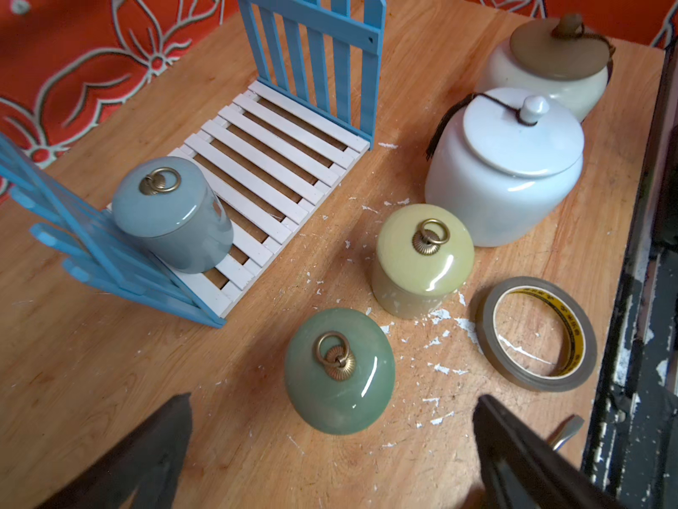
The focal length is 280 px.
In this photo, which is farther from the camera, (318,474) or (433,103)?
(433,103)

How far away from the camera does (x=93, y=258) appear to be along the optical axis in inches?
6.88

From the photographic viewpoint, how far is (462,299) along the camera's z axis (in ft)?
1.018

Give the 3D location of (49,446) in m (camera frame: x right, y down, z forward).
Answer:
(-0.269, 0.166, 0.259)

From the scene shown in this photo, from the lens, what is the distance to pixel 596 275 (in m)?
0.317

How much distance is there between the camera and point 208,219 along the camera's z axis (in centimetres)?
26.1

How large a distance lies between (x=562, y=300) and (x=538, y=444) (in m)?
0.276

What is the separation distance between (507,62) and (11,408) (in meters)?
0.615

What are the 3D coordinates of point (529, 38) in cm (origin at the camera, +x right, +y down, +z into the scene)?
(20.9, -22.2, 31.5)

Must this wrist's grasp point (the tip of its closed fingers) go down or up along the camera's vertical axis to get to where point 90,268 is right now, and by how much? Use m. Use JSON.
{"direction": "up", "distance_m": 0.040}

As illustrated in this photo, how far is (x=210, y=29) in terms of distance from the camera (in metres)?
0.543

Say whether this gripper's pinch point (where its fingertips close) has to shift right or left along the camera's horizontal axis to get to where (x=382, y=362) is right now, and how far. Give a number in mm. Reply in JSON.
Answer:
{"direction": "right", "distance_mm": 33}

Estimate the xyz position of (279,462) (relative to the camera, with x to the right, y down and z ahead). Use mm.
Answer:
(-54, 172, 255)

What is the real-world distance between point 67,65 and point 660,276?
778mm

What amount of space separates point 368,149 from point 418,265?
222mm

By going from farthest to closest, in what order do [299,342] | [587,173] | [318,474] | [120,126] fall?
[120,126] > [587,173] > [318,474] > [299,342]

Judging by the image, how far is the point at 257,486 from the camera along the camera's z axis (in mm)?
248

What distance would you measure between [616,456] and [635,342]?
0.104 metres

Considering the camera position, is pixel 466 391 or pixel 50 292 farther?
pixel 50 292

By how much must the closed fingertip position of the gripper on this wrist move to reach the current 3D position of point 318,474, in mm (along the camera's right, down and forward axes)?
(-15, 130, 155)

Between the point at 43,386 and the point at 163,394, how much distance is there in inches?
4.94

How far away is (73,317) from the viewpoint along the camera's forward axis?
1.005 feet

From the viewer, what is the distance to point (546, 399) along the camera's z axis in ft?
0.889

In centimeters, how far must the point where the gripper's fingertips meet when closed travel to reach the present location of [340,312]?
12.2

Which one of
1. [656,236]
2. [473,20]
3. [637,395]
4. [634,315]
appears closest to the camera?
[637,395]

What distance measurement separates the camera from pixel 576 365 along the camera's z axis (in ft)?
0.871

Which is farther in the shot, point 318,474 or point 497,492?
point 318,474
